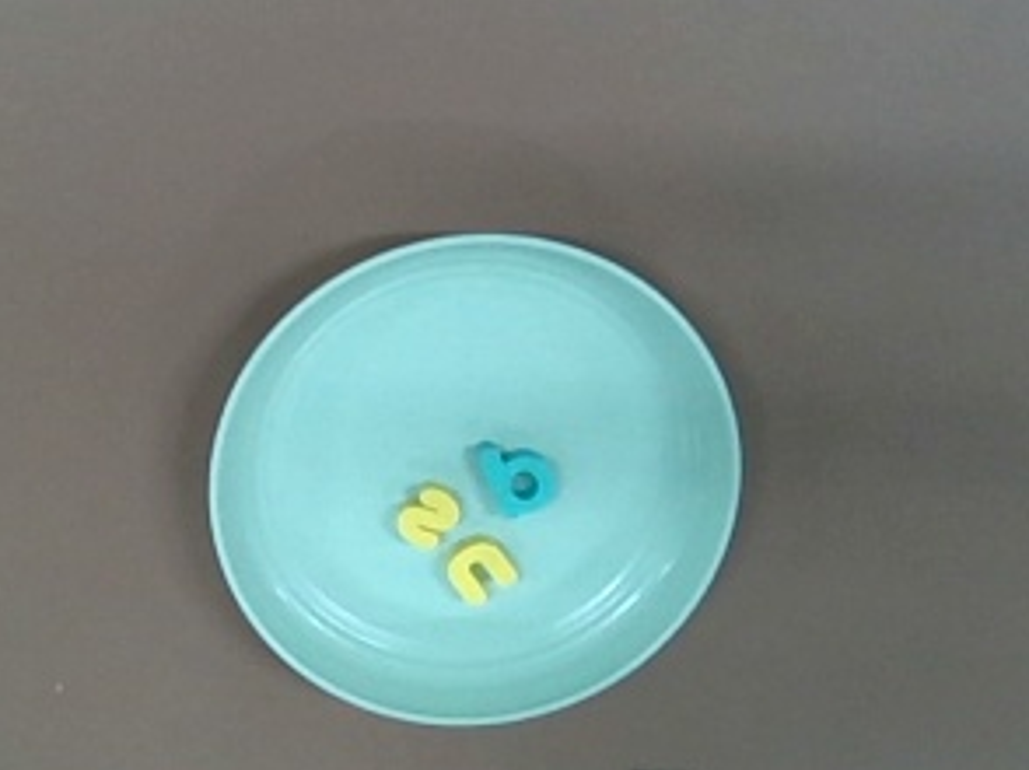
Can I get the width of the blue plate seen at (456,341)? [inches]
7.7 in.
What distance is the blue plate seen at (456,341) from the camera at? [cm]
50.7 cm.
